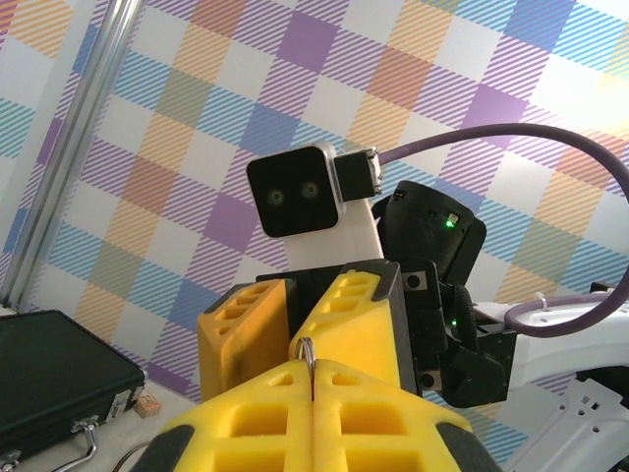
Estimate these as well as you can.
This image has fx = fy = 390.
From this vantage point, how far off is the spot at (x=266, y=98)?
Approx. 0.699 m
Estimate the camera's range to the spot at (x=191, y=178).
Approx. 0.720 m
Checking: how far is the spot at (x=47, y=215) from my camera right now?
Approx. 0.719 m
